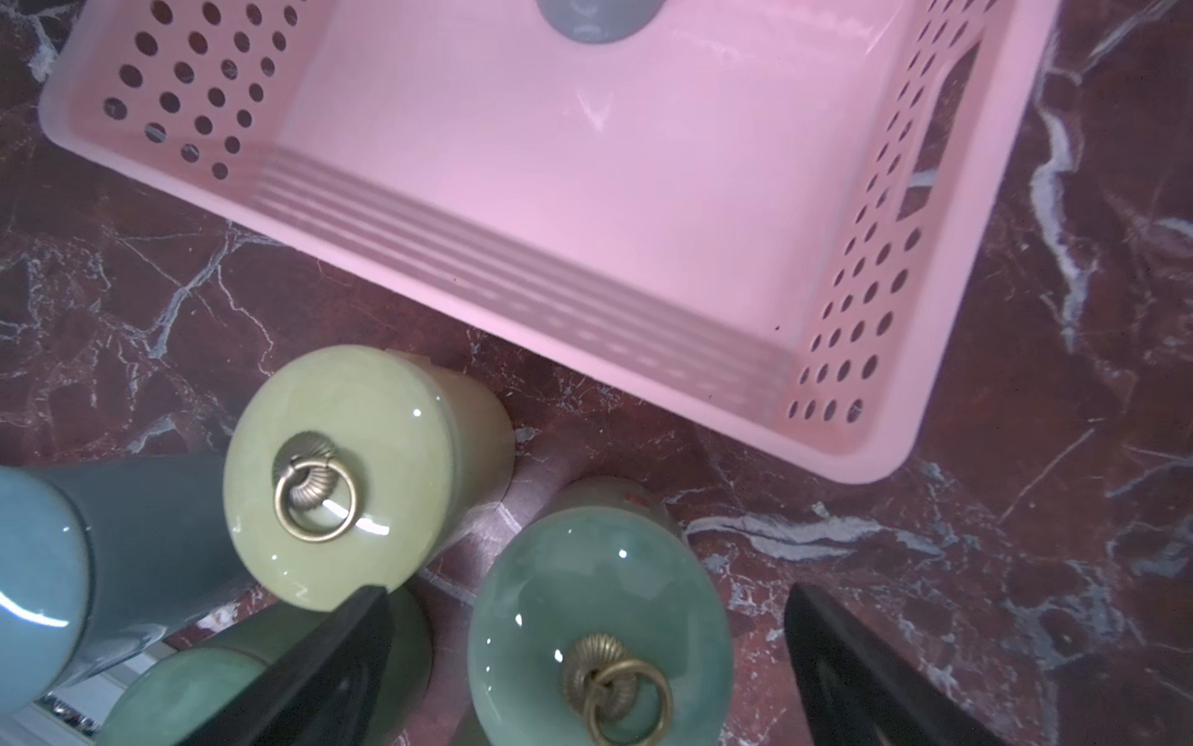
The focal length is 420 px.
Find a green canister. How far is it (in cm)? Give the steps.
Position in the image: (601, 620)
Edges: (473, 611), (724, 611)
Span in pixels = 724 - 473 = 251 px
Physical span ~ 7.6 cm
Distance = focal length * physical span / span in pixels = 420 * 7.6 / 251 = 12.7 cm
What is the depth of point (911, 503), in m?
0.199
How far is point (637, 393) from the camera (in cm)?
13.3
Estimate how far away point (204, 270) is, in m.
0.246
